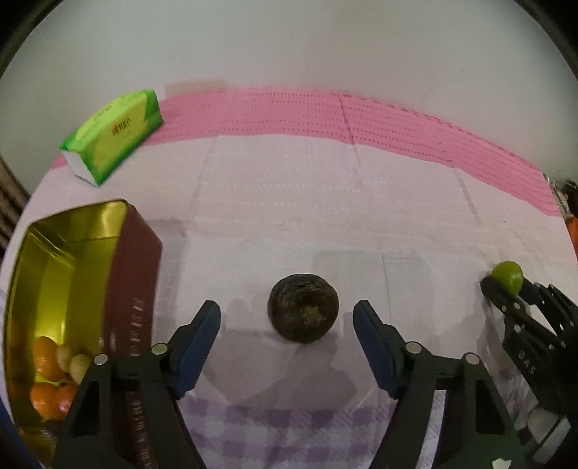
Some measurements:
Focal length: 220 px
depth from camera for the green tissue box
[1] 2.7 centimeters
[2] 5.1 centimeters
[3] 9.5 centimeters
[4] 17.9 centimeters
4
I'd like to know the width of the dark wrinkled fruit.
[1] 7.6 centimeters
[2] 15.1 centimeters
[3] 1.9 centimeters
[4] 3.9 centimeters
4
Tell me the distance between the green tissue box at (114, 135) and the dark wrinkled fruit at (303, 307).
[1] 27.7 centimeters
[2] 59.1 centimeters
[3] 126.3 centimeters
1
